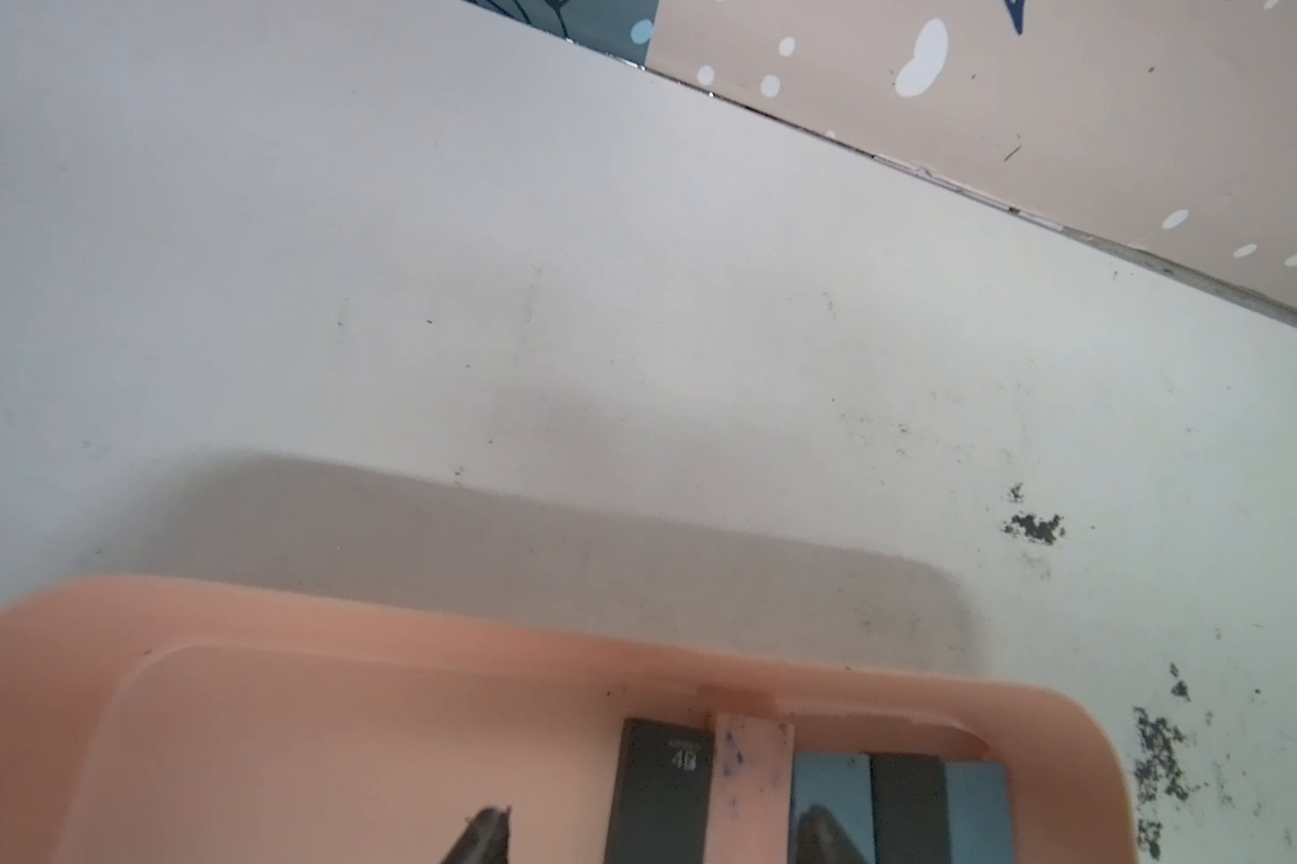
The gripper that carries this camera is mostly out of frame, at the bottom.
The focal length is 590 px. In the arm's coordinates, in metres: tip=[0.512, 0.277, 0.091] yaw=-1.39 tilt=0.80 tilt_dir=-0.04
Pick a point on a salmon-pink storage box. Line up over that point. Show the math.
Salmon-pink storage box: pixel (3, 676)
Spot straight below the gripper: (598, 785)
Gap right in the image: about -0.121 m
Gap up in the image: about 0.023 m
Image right, in the arm's axes = (cos(yaw), sin(yaw)) = (cos(-1.39), sin(-1.39)) = (0.180, -0.984)
Image up, in the arm's axes = (-sin(yaw), cos(yaw)) = (0.984, 0.180)
Move = gap right * image right + gap up * image up = -0.121 * (0.180, -0.984) + 0.023 * (0.984, 0.180) = (0.001, 0.123) m
Goal = tip + move = (0.512, 0.277) + (0.001, 0.123) = (0.513, 0.400) m
Distance to move = sqrt(0.001^2 + 0.123^2) = 0.123 m
Lined up already (within 0.02 m)? 0.123 >= 0.02, so no
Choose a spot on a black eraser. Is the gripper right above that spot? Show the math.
Black eraser: pixel (653, 820)
Spot straight below the gripper: (598, 785)
Gap right in the image: about 0.014 m
Gap up in the image: about -0.007 m
Image right, in the arm's axes = (cos(yaw), sin(yaw)) = (cos(-1.39), sin(-1.39)) = (0.180, -0.984)
Image up, in the arm's axes = (-sin(yaw), cos(yaw)) = (0.984, 0.180)
Move = gap right * image right + gap up * image up = 0.014 * (0.180, -0.984) + (-0.007) * (0.984, 0.180) = (-0.004, -0.015) m
Goal = tip + move = (0.512, 0.277) + (-0.004, -0.015) = (0.508, 0.262) m
Distance to move = sqrt((-0.004)^2 + (-0.015)^2) = 0.016 m
Lined up (within 0.02 m)? 0.016 < 0.02, so yes
